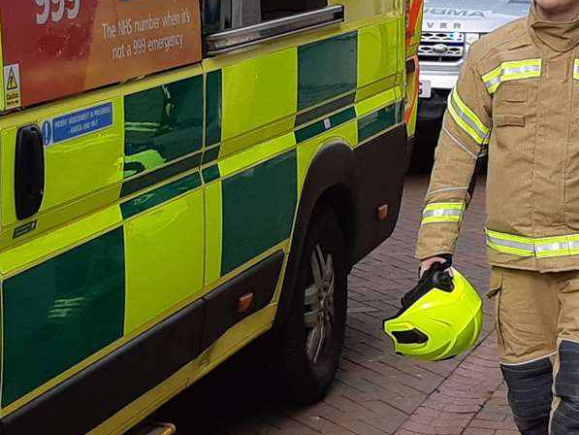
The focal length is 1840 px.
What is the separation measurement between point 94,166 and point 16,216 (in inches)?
19.1

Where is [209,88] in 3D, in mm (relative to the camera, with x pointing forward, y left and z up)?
(5863, 254, 408)

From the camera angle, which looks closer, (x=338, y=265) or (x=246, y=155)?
(x=246, y=155)

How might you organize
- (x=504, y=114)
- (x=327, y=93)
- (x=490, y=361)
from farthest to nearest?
(x=490, y=361), (x=327, y=93), (x=504, y=114)

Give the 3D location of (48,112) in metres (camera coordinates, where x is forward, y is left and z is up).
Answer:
(4.72, 0.62, 0.27)

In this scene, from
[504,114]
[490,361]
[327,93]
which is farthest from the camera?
[490,361]

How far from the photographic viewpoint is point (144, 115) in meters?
5.36

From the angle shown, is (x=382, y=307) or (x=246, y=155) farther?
(x=382, y=307)

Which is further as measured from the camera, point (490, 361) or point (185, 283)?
point (490, 361)

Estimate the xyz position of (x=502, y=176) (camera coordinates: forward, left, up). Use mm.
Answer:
(5530, -622, 123)

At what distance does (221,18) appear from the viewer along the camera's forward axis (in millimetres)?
6018

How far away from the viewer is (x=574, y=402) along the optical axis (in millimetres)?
5418

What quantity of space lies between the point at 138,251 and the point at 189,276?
47 cm

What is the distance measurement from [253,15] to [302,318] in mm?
1427

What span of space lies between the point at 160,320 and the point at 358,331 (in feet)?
11.7

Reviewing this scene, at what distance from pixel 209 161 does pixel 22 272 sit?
1.43 meters

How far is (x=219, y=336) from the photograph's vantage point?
6176 millimetres

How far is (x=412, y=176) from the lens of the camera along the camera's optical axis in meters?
14.8

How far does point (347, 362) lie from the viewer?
843 centimetres

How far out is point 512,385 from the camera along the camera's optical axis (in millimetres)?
5704

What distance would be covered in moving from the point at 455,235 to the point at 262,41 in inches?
46.4

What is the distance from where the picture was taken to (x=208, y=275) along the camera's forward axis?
594 centimetres

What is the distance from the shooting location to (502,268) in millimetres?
5607
